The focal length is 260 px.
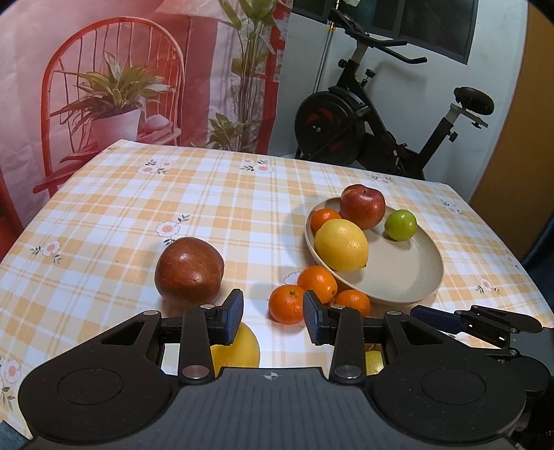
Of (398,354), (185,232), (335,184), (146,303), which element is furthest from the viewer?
(335,184)

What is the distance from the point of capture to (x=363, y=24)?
1.229 metres

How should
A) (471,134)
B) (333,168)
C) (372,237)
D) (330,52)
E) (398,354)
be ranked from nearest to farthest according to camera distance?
(398,354) < (372,237) < (333,168) < (471,134) < (330,52)

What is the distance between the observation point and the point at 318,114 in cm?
136.0

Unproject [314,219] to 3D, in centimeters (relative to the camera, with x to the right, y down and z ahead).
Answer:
(5.4, -1.8, 31.8)

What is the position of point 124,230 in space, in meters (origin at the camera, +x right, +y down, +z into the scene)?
(-0.184, -0.005, 0.290)

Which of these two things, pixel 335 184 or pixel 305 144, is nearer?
pixel 335 184

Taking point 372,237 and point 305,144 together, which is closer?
point 372,237

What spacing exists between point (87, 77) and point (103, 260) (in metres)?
0.444

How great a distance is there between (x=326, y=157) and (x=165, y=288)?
1.418 metres

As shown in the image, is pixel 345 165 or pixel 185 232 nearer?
pixel 185 232

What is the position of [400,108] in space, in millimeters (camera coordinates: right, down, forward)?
(758, -736, 1243)

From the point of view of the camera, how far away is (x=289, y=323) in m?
0.219

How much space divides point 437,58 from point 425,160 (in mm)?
632

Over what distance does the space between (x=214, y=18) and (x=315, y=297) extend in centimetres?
80.0

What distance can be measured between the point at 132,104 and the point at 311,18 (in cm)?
136.7

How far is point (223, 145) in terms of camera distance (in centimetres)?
89.9

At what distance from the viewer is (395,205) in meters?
0.438

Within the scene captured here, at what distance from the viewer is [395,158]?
1101 mm

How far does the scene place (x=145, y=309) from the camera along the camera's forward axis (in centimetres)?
21.6

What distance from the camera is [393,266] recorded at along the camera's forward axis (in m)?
0.304

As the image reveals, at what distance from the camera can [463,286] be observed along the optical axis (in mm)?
293

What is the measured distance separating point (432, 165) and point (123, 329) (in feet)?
5.176
